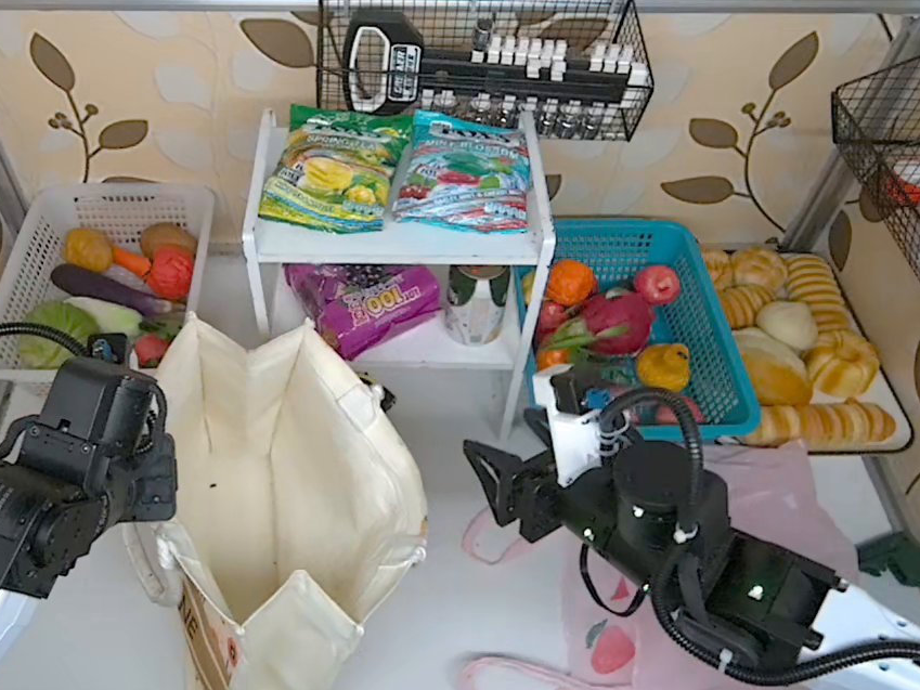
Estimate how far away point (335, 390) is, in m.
0.759
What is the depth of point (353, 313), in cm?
85.3
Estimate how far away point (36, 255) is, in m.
1.118
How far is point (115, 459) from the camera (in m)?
0.528
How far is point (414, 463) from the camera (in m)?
0.720
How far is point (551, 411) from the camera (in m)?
0.622
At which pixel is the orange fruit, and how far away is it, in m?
(571, 281), 1.048 m
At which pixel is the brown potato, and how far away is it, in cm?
(86, 248), 114.0 cm
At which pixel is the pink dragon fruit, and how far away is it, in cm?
(620, 324), 102.8 cm
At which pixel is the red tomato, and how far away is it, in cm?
(171, 273), 109.1 cm
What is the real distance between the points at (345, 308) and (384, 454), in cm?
18.6
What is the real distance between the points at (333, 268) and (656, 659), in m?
0.527
